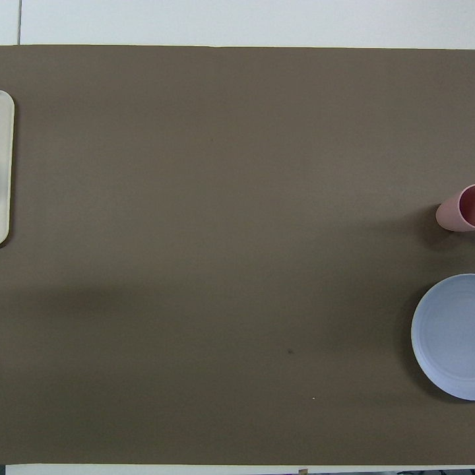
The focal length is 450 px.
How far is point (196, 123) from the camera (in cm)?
88.6
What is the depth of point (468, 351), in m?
0.826
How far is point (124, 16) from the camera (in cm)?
91.1
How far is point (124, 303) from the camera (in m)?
0.844
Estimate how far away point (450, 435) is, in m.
0.816
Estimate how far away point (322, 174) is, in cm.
87.7
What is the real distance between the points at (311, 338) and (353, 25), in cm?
62.6
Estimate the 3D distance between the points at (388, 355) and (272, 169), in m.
0.409
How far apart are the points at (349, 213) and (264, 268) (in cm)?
19.7
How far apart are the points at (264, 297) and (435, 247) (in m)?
0.336
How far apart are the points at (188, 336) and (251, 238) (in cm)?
21.7
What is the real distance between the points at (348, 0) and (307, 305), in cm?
61.9
